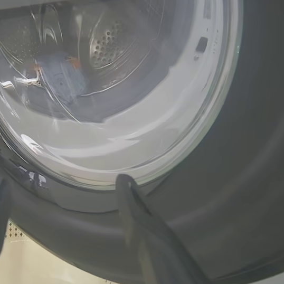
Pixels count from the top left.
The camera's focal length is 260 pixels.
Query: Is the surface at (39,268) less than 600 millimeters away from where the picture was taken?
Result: yes
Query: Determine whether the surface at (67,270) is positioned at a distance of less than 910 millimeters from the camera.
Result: yes
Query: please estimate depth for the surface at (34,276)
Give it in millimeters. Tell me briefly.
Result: Roughly 478 millimeters from the viewpoint.
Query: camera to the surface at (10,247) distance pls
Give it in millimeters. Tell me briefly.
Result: Roughly 500 millimeters.
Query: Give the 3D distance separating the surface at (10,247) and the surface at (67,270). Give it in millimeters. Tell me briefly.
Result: Best guess: 132 millimeters.
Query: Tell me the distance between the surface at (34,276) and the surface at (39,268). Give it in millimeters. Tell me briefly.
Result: About 19 millimeters, straight-line.
